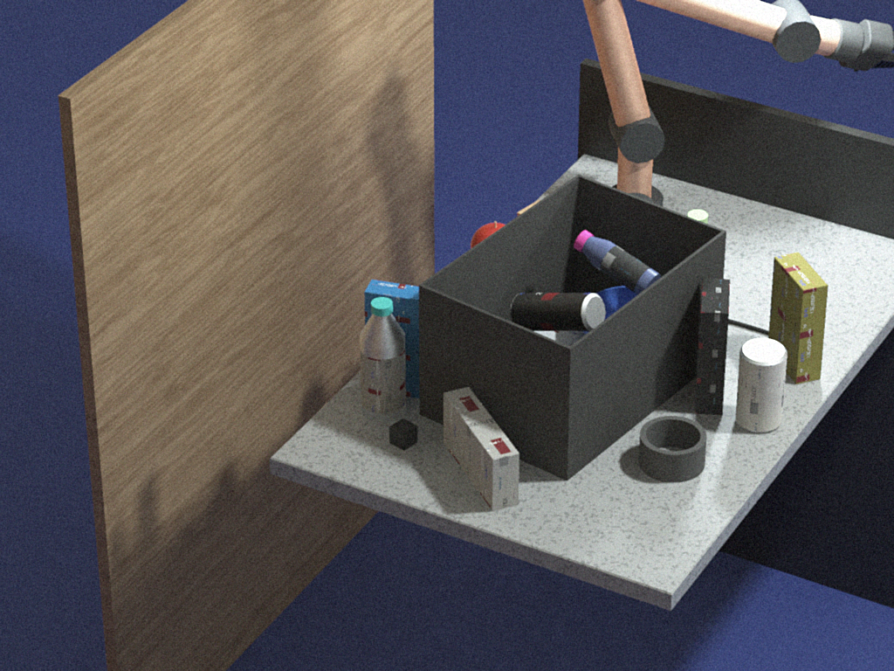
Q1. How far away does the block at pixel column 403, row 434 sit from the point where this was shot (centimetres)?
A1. 413

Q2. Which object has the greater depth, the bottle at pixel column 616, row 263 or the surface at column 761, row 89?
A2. surface at column 761, row 89

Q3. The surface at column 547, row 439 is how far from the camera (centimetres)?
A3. 407

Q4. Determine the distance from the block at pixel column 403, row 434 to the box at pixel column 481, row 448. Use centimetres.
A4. 16

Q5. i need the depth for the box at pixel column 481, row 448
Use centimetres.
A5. 401

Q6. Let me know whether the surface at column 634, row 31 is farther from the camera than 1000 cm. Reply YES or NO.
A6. NO

